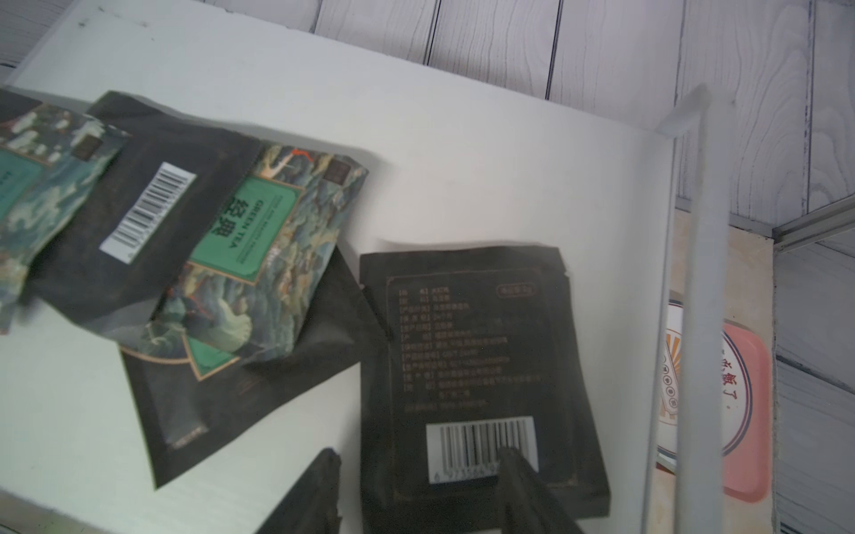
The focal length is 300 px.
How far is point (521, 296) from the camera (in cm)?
10.7
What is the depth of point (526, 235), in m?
0.120
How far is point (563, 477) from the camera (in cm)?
9.2
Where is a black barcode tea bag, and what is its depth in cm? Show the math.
Position in the image: (476, 386)
Edge pixels: (363, 396), (583, 383)
Span in pixels = √((583 − 363)² + (396 − 383)²) = 220 px
True span ≈ 7.5 cm
Depth = focal length × true span ÷ span in pixels = 300 × 7.5 ÷ 220 = 10.2 cm
